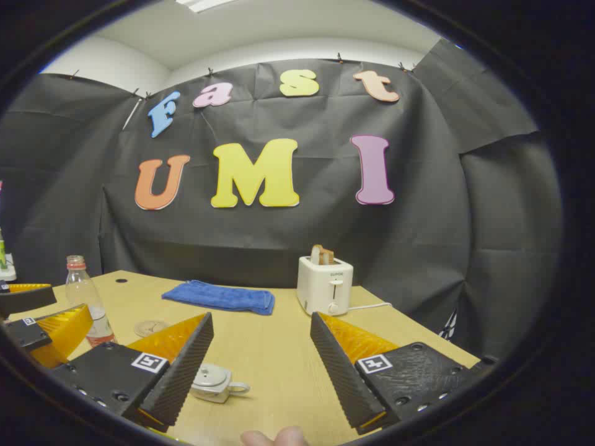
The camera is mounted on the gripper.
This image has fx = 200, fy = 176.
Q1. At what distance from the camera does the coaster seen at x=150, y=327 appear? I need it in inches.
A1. I'd say 12.2 inches.

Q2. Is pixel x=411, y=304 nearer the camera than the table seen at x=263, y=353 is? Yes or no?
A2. No.

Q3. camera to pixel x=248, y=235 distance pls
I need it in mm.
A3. I'd say 733 millimetres.

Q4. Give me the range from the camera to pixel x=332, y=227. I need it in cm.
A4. Looks like 71.2 centimetres.

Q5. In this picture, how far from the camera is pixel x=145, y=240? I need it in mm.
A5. About 731 millimetres from the camera.

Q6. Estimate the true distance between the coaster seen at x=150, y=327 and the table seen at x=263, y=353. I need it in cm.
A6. roughly 28.1 centimetres

